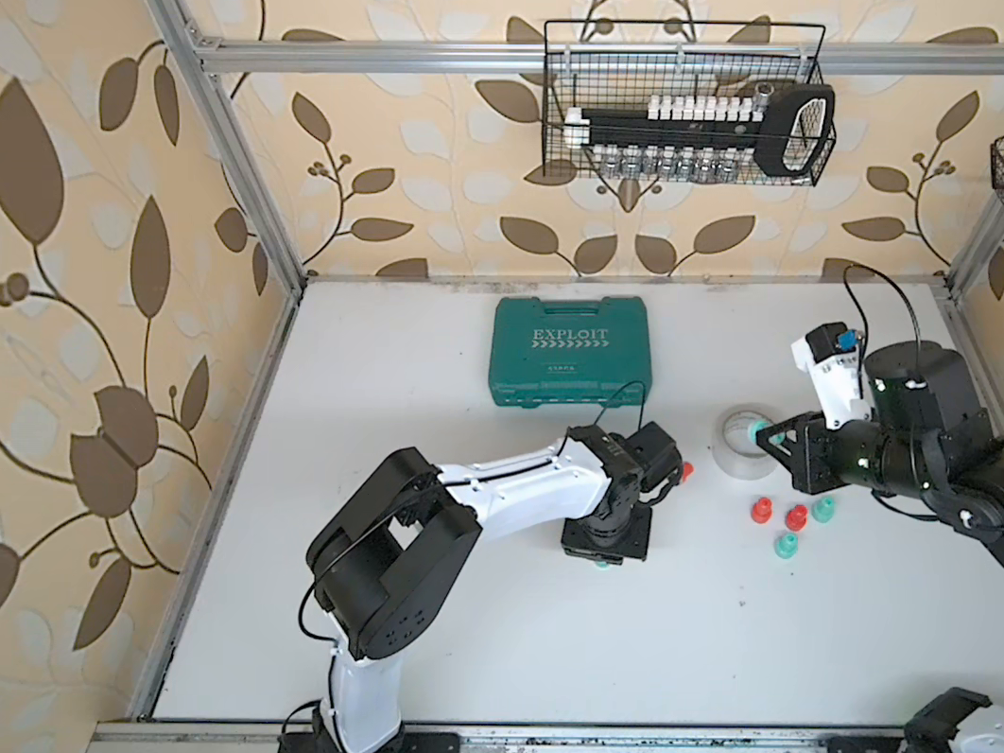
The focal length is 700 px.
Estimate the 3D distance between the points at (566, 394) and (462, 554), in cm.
55.2
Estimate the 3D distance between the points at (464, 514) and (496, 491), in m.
0.05
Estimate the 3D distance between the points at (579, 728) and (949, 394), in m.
0.56
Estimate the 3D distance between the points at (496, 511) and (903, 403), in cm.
31.6
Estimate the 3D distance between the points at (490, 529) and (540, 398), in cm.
50.0
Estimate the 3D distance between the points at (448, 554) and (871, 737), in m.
0.60
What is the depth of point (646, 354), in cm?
109.9
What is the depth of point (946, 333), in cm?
115.3
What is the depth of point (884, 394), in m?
0.53
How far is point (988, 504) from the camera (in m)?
0.47
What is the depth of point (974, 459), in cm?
51.5
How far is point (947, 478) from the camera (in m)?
0.50
